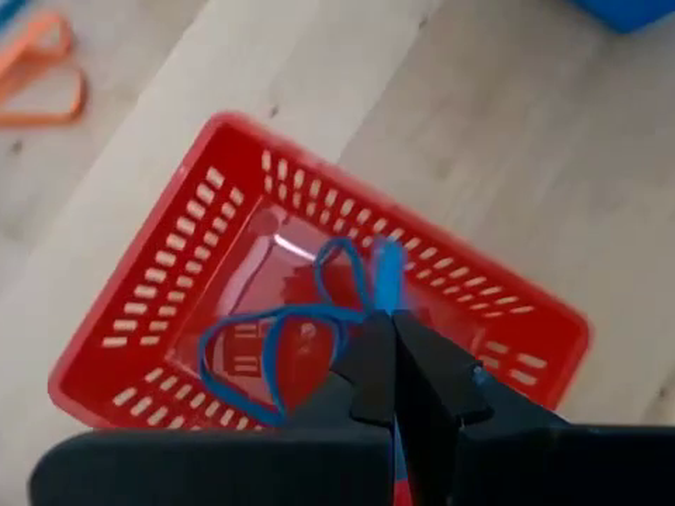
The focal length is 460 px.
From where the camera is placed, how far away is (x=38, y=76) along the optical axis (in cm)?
21.0

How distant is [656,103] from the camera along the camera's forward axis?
0.224 metres

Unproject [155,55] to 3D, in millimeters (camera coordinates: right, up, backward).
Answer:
(-85, 92, -214)

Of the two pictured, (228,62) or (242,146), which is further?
(228,62)

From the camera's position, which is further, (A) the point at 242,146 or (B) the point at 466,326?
(B) the point at 466,326

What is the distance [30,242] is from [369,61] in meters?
0.177

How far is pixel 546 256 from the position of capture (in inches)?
8.51

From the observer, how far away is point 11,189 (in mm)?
207

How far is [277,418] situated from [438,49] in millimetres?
188

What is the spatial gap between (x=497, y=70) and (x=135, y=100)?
17.3 centimetres

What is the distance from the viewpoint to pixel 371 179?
0.215 metres

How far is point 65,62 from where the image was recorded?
0.211 meters

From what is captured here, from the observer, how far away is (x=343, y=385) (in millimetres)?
67

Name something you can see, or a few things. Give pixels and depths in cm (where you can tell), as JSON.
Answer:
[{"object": "blue band", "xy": [291, 331]}, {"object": "red basket", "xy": [158, 316], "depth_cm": 18.6}]

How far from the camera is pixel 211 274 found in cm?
20.4

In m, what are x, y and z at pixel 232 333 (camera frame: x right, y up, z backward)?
(-0.047, -0.036, -0.204)

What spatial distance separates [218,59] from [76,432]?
0.181 m

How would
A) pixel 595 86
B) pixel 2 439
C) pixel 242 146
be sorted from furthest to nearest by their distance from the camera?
1. pixel 595 86
2. pixel 2 439
3. pixel 242 146
